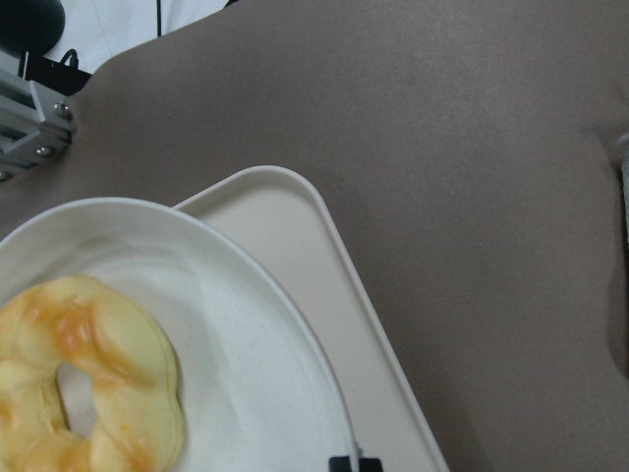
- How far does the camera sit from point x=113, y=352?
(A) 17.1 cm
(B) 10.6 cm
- (A) 17.1 cm
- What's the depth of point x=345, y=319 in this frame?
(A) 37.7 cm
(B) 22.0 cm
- (B) 22.0 cm
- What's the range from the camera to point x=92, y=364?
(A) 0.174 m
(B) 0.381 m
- (A) 0.174 m
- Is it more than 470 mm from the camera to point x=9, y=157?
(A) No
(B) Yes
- (A) No
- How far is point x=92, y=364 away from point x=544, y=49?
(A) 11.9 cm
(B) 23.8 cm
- (B) 23.8 cm
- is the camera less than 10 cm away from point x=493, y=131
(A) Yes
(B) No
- (B) No
